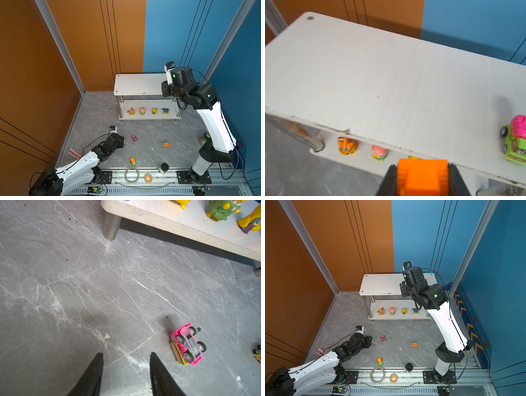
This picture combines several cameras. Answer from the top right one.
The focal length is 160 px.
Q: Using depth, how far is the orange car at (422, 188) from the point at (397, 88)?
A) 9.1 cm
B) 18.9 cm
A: B) 18.9 cm
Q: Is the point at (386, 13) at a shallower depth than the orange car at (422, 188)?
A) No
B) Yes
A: A) No
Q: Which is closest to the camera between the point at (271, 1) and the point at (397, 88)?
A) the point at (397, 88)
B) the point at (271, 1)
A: A) the point at (397, 88)
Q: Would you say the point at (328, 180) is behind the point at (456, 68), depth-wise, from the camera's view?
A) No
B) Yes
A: B) Yes
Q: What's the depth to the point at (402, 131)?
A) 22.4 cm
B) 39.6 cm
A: A) 22.4 cm
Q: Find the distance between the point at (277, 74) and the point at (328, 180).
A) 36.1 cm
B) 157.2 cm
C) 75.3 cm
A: A) 36.1 cm
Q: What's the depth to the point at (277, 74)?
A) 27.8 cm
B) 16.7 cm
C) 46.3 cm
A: A) 27.8 cm
